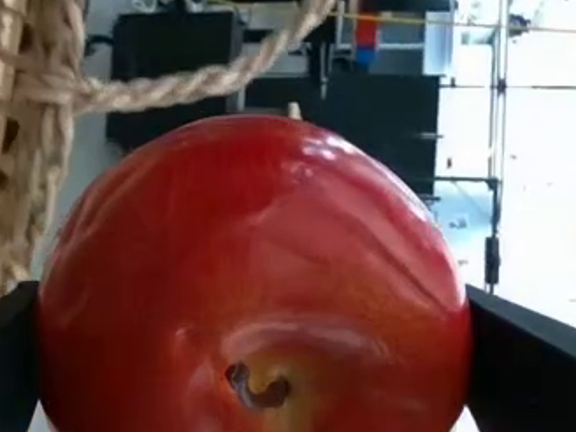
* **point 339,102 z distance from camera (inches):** 135.2
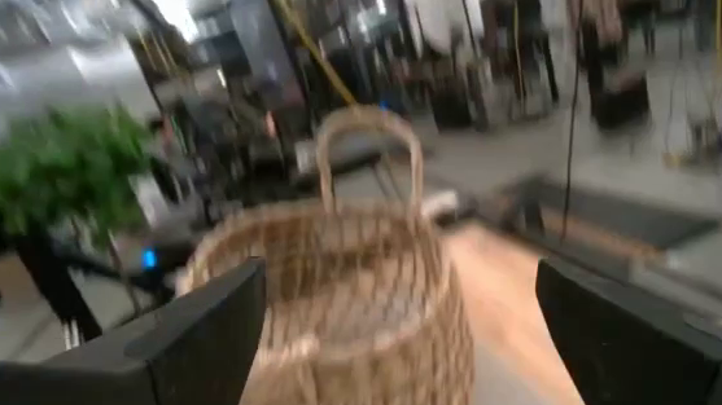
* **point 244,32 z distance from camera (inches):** 52.4
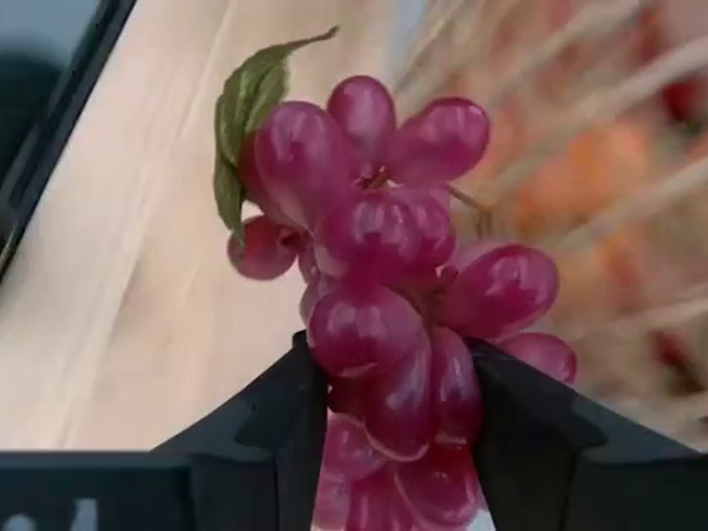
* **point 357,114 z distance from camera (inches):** 4.0
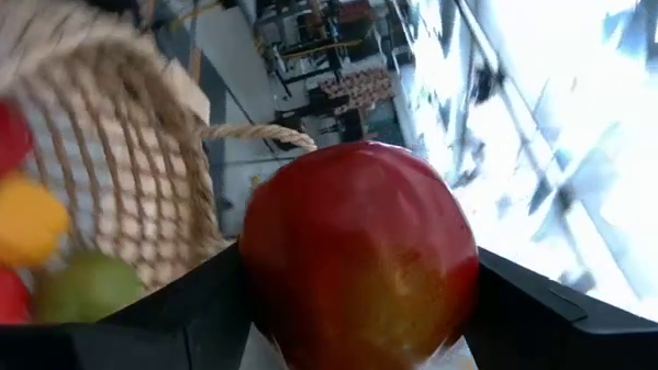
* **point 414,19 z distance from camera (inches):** 179.6
